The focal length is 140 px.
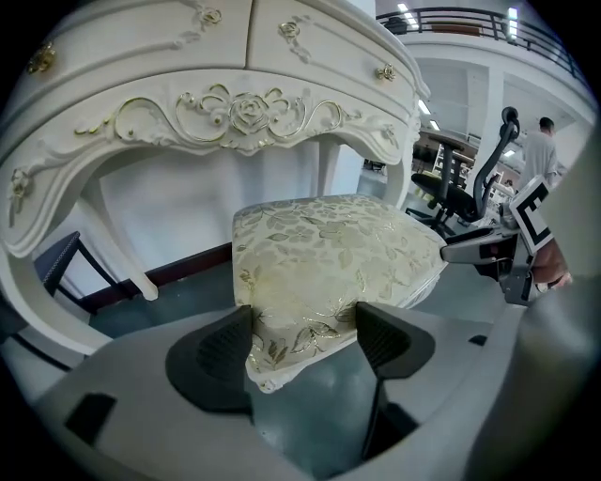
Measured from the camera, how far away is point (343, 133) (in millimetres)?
182

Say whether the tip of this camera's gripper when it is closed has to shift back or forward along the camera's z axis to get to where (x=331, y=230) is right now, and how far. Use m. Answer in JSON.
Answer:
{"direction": "forward", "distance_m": 0.028}

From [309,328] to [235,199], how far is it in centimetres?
58.4

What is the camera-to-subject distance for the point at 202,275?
579mm

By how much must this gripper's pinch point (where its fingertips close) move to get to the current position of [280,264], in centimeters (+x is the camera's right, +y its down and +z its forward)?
(-2.5, -3.3, 0.1)

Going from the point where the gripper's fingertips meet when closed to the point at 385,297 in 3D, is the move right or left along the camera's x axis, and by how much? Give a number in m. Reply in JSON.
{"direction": "right", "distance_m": 0.059}

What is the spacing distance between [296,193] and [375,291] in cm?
68.0

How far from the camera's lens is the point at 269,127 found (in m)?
0.12

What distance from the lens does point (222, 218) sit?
55.1cm

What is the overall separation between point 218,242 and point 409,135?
0.81 metres

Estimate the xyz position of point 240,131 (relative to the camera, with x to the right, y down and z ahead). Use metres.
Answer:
(-0.059, -0.104, 0.112)

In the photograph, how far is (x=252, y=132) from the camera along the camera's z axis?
4.64 inches

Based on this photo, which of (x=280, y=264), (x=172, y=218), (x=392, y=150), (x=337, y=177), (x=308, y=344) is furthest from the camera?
(x=337, y=177)

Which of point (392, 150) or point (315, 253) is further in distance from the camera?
point (392, 150)

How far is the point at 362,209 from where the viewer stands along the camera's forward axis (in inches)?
6.63

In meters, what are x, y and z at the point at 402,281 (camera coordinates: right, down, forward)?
(0.090, 0.038, 0.108)

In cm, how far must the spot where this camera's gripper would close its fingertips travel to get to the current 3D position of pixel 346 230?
7.8

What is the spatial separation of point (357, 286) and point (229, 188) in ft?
1.88

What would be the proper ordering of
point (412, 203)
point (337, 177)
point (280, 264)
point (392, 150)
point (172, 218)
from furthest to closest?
1. point (412, 203)
2. point (337, 177)
3. point (172, 218)
4. point (392, 150)
5. point (280, 264)

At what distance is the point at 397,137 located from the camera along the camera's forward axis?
217 mm

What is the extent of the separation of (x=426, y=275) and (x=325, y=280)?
108mm

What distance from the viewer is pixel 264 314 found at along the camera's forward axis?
8.8 centimetres

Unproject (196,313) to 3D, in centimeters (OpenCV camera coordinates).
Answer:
(-40.9, 29.1, 44.0)

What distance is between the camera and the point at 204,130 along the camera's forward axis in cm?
9.2

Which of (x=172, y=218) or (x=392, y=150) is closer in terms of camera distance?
(x=392, y=150)

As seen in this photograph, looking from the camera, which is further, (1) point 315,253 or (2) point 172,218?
(2) point 172,218

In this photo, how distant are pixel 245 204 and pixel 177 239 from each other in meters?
0.32
